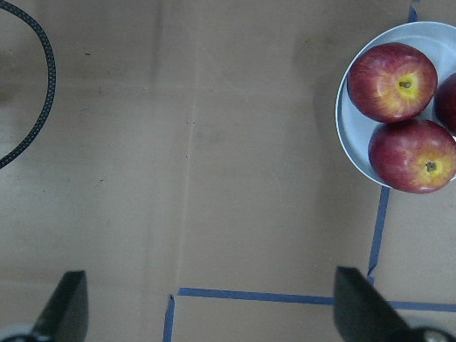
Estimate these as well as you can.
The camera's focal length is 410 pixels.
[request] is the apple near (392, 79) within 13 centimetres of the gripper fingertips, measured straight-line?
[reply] No.
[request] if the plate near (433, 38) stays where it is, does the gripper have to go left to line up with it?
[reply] No.
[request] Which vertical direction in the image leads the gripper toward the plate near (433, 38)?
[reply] Up.
